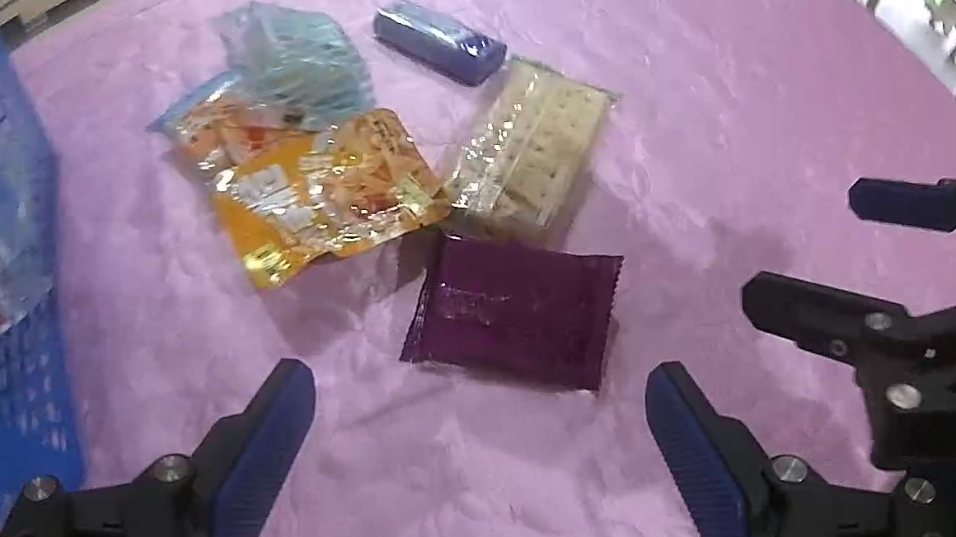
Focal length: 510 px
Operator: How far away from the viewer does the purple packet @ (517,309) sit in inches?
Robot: 7.3
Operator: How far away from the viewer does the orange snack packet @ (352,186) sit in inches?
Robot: 8.0
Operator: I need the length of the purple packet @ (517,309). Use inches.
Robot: 2.9
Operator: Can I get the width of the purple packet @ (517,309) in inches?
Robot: 1.9
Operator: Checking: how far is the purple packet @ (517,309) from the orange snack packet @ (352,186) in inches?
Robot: 3.3
